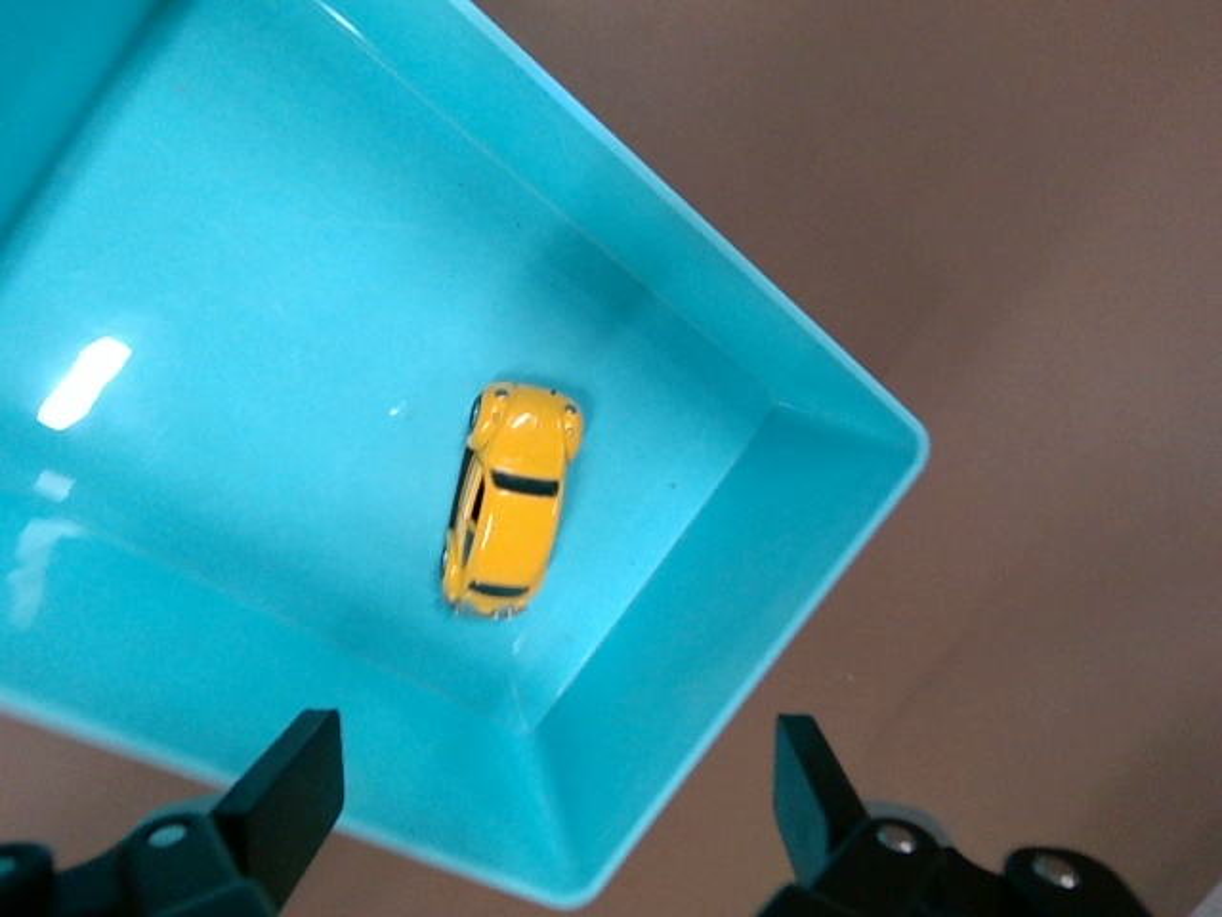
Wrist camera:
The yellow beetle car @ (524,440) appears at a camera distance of 318 millimetres.
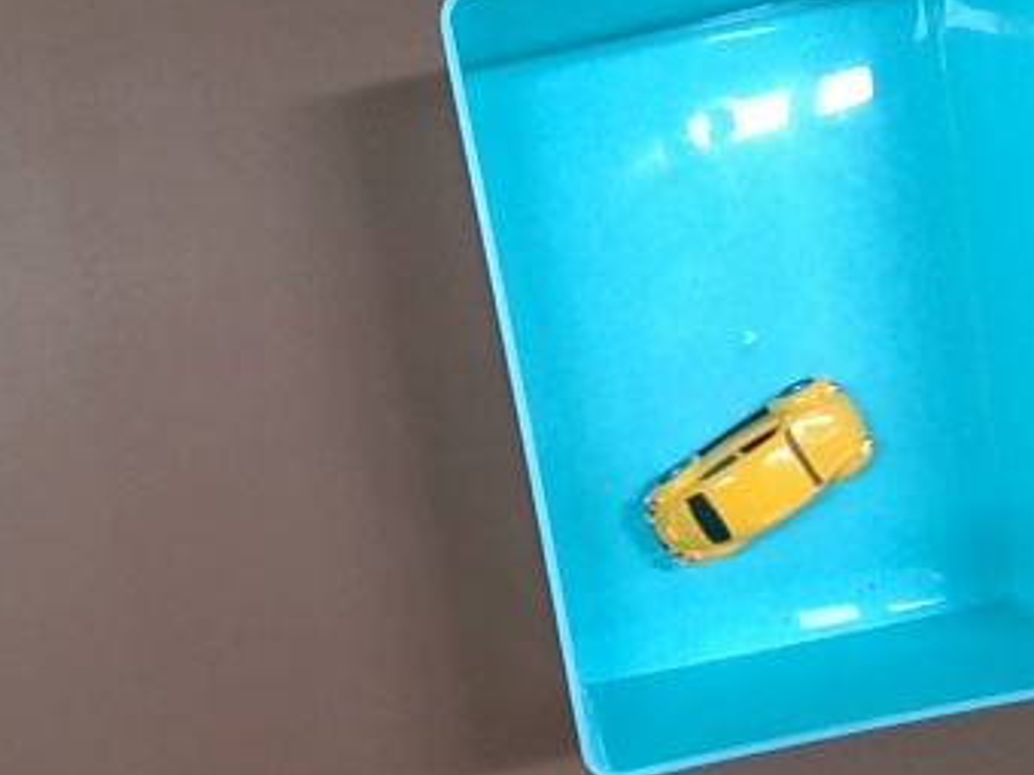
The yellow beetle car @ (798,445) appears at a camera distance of 535 millimetres.
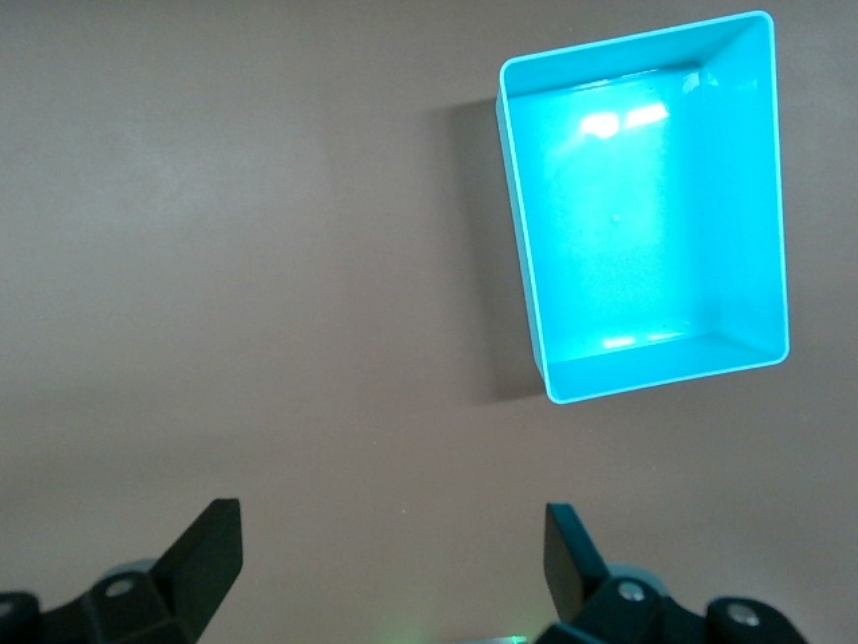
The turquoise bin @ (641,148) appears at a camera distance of 565 millimetres.
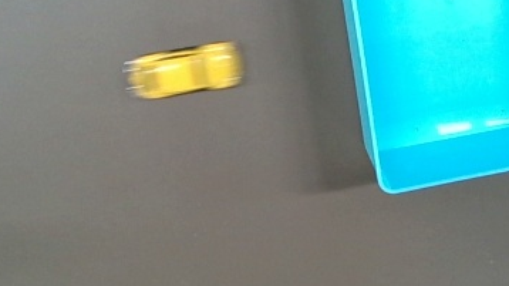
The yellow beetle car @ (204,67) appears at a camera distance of 572 millimetres.
